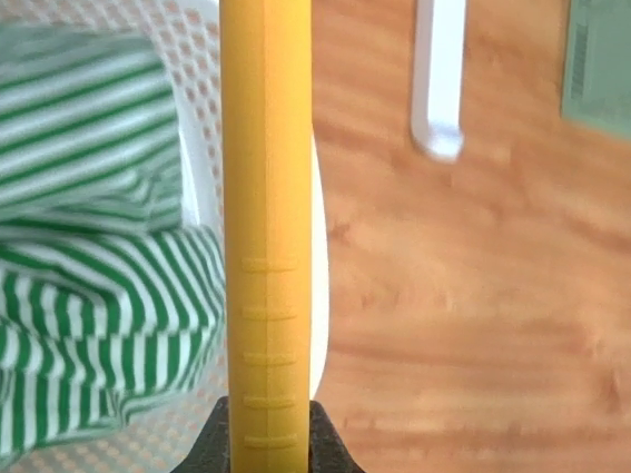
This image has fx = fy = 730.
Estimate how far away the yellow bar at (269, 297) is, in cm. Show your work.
Real size ≈ 1.1 cm
Edges: (227, 297), (309, 297)
Size in pixels = 309 - 227 = 82 px
Distance from the camera = focal length * real size / size in pixels = 730 * 1.1 / 82 = 9.8 cm
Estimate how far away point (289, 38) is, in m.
0.083
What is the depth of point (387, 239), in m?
0.516
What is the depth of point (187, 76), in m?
0.389
